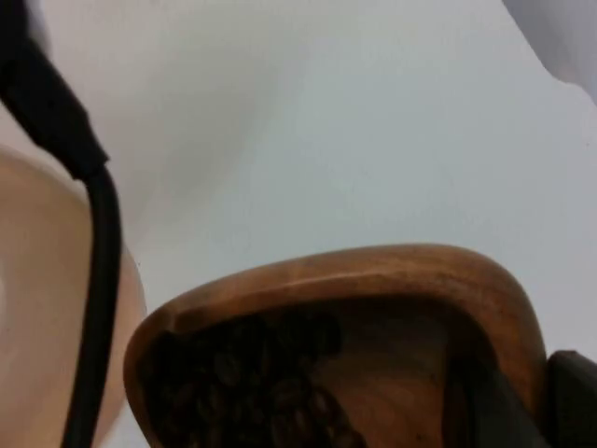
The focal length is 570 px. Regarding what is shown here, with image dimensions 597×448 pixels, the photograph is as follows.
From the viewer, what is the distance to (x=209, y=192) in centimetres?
34.1

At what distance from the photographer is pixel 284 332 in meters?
0.12

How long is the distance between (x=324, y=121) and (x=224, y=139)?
7.5 cm

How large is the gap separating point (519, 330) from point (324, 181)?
283mm

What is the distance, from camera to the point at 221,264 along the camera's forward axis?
1.133ft

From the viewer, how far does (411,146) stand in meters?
0.42

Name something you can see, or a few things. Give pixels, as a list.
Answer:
- cup (373, 299)

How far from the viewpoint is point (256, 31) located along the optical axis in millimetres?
358

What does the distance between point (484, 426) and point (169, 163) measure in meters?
0.27

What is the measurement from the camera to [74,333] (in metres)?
0.30

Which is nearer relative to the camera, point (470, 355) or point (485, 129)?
point (470, 355)

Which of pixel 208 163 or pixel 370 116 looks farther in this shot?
pixel 370 116

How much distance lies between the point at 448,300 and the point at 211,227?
0.812ft

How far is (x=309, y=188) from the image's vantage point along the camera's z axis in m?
0.38

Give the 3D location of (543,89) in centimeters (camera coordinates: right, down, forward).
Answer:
(21.4, -13.2, 50.0)

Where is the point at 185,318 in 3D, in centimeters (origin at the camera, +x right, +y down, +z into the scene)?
(-2.3, 1.6, 11.7)

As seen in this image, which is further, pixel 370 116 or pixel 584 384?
pixel 370 116

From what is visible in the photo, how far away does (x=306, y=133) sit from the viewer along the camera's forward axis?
14.81 inches
